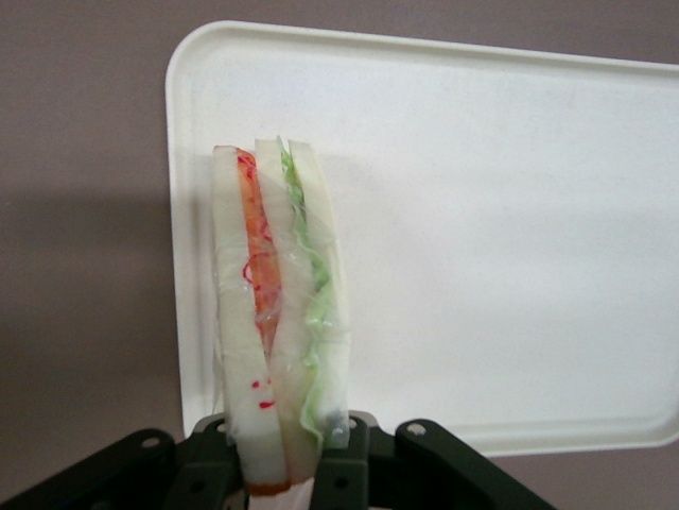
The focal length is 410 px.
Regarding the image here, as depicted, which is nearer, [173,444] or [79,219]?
[173,444]

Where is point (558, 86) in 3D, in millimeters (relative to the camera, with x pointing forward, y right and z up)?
(249, 132, 106)

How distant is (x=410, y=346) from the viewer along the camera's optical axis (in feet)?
0.91

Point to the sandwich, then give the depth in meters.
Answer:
(274,340), 0.138 meters

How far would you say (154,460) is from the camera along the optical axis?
10.8 cm

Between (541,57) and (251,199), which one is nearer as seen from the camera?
(251,199)

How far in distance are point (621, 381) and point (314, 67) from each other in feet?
1.03

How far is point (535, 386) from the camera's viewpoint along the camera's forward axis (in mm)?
300

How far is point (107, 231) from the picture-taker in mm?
238

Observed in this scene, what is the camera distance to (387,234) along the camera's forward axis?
0.843 feet

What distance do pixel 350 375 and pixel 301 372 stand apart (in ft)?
0.49

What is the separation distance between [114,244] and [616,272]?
1.081ft

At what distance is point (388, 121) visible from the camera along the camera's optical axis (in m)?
0.24

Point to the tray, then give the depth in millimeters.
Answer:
(488,213), 262 millimeters

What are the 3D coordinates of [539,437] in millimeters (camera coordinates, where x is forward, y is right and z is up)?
(312, 150, -135)

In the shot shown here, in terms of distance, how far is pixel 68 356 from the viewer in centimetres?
25.3

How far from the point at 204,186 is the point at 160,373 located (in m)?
0.12

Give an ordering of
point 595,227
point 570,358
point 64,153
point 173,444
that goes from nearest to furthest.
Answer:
1. point 173,444
2. point 64,153
3. point 595,227
4. point 570,358

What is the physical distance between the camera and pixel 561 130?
0.26m
